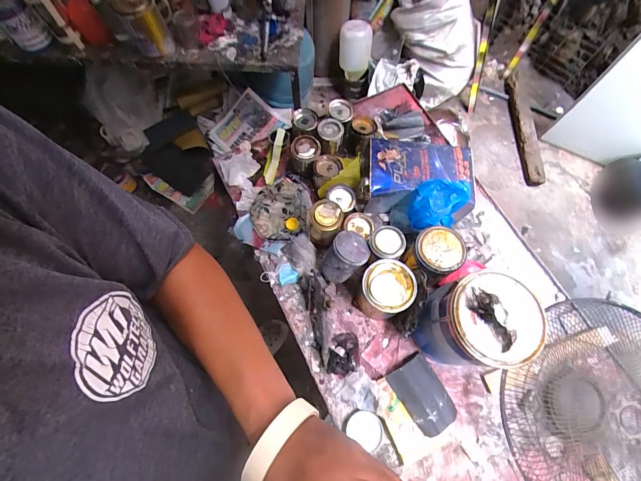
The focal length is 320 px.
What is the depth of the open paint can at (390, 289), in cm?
69.0
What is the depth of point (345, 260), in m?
0.661
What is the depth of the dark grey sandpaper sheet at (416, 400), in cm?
66.6
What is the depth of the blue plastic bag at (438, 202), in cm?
70.6
